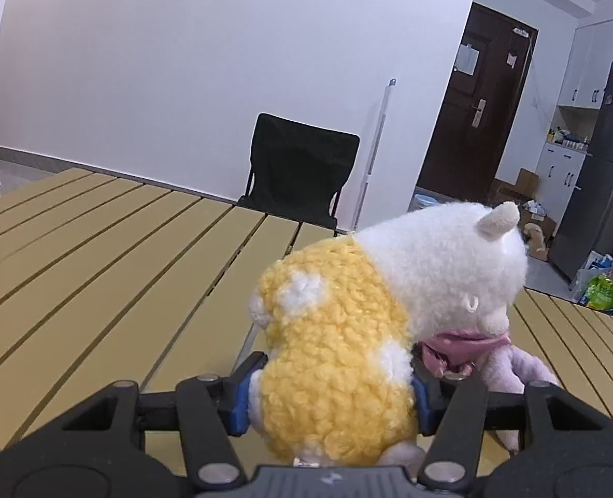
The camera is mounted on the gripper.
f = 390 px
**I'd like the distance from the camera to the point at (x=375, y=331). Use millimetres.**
121 millimetres

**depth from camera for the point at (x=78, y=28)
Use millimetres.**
1625 millimetres

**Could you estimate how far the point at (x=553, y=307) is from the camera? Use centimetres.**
56.8 centimetres

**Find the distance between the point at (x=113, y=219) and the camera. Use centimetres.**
48.8 centimetres

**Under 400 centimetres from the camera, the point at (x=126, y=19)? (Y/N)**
Y

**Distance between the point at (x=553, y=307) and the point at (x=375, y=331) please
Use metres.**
0.608 metres

